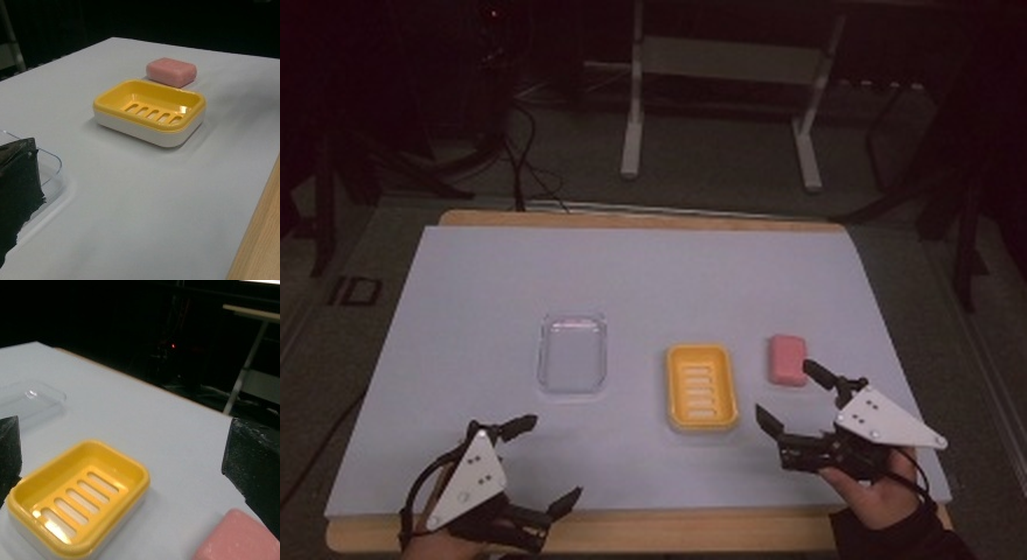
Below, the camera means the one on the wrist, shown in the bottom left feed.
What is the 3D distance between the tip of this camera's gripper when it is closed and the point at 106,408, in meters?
0.332

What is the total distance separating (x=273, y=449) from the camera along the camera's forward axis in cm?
7.8

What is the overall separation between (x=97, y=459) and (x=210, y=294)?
55.50 inches

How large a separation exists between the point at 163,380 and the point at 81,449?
1.703 metres

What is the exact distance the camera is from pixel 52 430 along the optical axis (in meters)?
0.356

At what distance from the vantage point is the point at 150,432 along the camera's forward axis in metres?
0.404

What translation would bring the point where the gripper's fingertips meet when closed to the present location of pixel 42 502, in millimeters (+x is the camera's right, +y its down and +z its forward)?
(-84, 74, 122)

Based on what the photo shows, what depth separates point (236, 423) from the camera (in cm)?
9.2

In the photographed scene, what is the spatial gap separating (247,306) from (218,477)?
1.271 meters

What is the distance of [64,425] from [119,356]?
158.6 centimetres

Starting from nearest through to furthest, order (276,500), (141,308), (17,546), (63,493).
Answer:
1. (276,500)
2. (17,546)
3. (63,493)
4. (141,308)

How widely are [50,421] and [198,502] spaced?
23.1cm

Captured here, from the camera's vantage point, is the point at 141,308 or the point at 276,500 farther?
the point at 141,308

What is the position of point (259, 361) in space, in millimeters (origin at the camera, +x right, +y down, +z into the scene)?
(731, -368, 1724)

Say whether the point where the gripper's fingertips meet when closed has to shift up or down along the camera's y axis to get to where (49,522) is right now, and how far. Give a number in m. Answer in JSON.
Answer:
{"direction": "down", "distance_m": 0.088}

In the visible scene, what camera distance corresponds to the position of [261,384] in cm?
176.8

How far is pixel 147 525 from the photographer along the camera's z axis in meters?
0.258

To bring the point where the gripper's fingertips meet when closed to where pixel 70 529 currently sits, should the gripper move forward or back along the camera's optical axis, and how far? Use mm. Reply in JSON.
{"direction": "forward", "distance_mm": 110}

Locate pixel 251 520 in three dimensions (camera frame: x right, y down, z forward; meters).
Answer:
(0.102, 0.094, 0.256)

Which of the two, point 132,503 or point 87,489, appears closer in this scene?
point 132,503

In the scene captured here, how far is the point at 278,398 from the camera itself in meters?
1.746

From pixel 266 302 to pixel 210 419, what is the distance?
109.1 cm

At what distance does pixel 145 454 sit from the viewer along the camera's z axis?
354 millimetres

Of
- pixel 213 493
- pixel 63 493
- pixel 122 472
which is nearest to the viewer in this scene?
pixel 63 493

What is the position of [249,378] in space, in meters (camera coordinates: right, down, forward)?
(0.693, -0.269, 1.784)

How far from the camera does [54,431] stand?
1.164 ft

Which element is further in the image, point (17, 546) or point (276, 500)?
point (17, 546)
